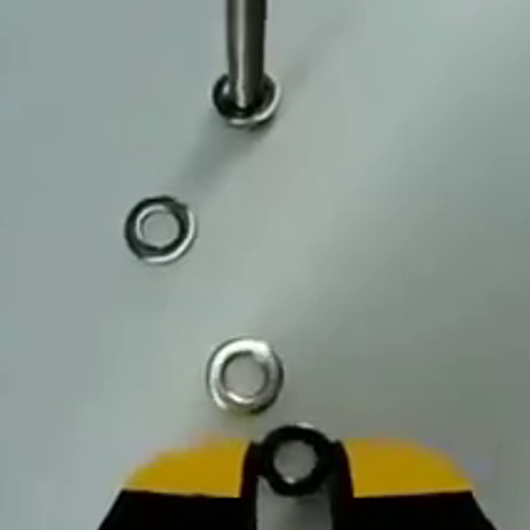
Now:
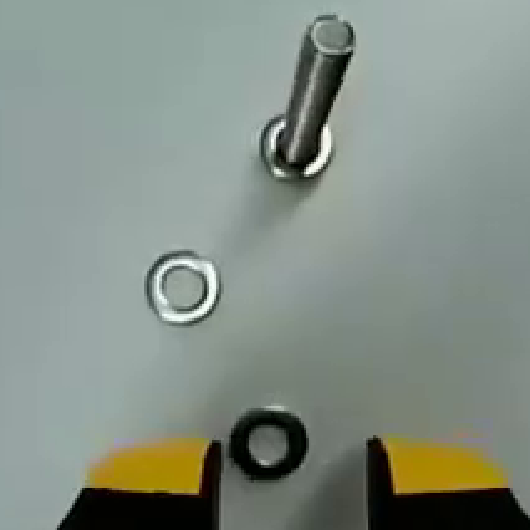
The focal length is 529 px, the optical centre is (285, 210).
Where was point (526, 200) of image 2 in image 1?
[489, 143]
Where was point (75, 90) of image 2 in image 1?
[64, 65]
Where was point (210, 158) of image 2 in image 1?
[185, 115]
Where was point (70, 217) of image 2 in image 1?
[58, 173]
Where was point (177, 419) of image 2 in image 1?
[160, 358]
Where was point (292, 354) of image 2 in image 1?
[265, 289]
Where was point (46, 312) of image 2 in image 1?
[33, 259]
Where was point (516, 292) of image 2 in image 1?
[486, 228]
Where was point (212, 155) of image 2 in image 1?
[187, 113]
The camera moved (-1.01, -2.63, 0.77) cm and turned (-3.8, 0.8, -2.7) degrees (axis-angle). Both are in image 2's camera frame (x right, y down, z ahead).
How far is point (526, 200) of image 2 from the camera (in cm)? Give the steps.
Match in image 1: (489, 143)
Lens distortion: too large to triangulate
Depth ~ 15.3 cm
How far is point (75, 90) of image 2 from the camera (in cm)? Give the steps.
Match in image 1: (64, 65)
Lens distortion: too large to triangulate
Depth ~ 15.0 cm
